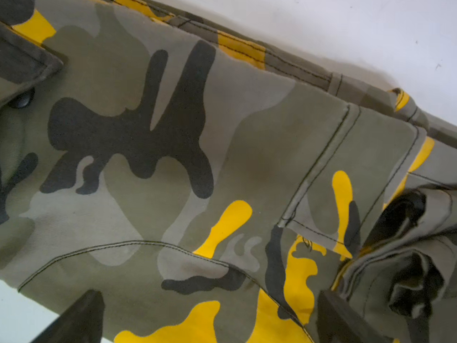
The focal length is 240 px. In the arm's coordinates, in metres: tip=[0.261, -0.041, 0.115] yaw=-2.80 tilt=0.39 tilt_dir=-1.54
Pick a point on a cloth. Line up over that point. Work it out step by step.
Cloth: at (106, 146)
Where the gripper would land: (194, 227)
Gap right in the image ≈ -0.054 m
Gap up in the image ≈ 0.057 m
Image right, in the arm's axes = (cos(yaw), sin(yaw)) = (cos(-2.80), sin(-2.80)) = (-0.942, -0.335)
Image up, in the arm's axes = (-sin(yaw), cos(yaw)) = (0.335, -0.942)
Move = gap right * image right + gap up * image up = -0.054 * (-0.942, -0.335) + 0.057 * (0.335, -0.942) = (0.070, -0.036) m
New position = tip + move = (0.261, -0.041) + (0.070, -0.036) = (0.331, -0.077) m
Length of the move = sqrt(0.070^2 + (-0.036)^2) = 0.079 m
Already lined up (within 0.02 m)? 0.079 >= 0.02, so no
